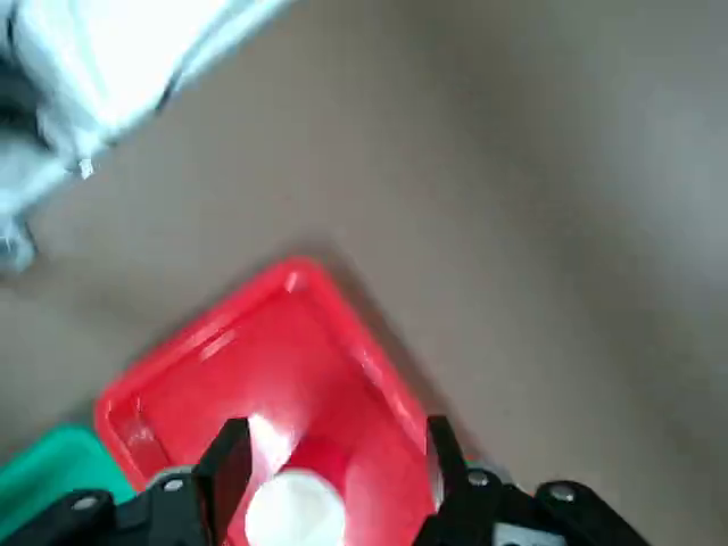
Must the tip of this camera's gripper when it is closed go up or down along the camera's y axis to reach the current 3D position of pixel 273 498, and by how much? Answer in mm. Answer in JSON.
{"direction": "down", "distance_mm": 87}

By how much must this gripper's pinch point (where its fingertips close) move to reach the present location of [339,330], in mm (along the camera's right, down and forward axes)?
(-14, -7, 223)

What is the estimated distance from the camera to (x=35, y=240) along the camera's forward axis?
435 mm

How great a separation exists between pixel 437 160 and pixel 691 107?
221 millimetres

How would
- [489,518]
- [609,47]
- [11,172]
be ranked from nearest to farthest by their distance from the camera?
[489,518] < [609,47] < [11,172]

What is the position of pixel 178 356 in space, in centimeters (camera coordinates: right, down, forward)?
(-16.5, 7.2, 38.7)

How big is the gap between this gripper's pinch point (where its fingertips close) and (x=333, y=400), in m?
0.266

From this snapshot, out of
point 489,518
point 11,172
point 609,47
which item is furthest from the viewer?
point 11,172

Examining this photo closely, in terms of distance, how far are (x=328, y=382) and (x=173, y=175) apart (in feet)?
0.808

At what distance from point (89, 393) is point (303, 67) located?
0.381 meters

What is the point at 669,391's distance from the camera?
1.276 ft

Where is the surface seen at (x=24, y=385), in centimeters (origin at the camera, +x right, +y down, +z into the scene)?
(-34.6, 11.2, 44.4)

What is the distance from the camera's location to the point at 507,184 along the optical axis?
0.393 metres

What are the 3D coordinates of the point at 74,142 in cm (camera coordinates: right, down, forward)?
(-27.5, -12.5, 41.3)

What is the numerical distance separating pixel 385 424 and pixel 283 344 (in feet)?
0.396

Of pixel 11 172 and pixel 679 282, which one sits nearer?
pixel 679 282

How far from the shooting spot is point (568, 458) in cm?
40.0

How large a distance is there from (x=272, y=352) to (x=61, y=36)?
0.335m

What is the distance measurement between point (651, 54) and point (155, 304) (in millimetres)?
505

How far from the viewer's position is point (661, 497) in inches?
15.51

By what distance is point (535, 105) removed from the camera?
388 millimetres

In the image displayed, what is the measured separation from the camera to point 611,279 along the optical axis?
38.9cm

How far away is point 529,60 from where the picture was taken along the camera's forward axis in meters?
0.387

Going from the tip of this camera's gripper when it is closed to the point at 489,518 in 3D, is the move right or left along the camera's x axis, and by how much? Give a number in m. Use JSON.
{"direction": "right", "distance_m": 0.033}

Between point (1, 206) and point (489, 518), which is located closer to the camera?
point (489, 518)

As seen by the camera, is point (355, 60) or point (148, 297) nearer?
point (355, 60)

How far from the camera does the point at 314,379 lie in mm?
413
